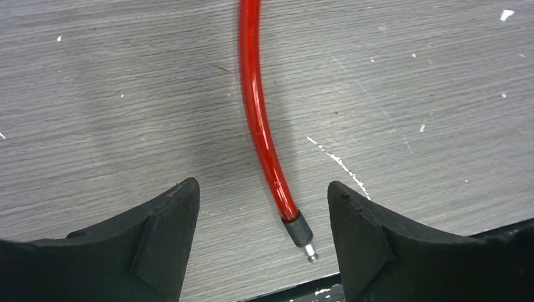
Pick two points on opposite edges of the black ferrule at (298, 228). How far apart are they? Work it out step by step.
Physical size ≈ 1.5 cm
Opposite edges: (290, 234), (307, 224)
Apparent size = √((307 - 290)² + (234 - 224)²) = 20 px
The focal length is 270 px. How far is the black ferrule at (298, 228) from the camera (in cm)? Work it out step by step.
Depth = focal length × physical size / apparent size = 270 × 1.5 / 20 = 20.2 cm
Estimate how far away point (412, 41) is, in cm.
20.1
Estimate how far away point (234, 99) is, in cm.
18.6
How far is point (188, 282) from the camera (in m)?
0.213
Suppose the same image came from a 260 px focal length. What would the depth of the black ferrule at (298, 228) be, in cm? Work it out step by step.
Depth = focal length × physical size / apparent size = 260 × 1.5 / 20 = 19.5 cm
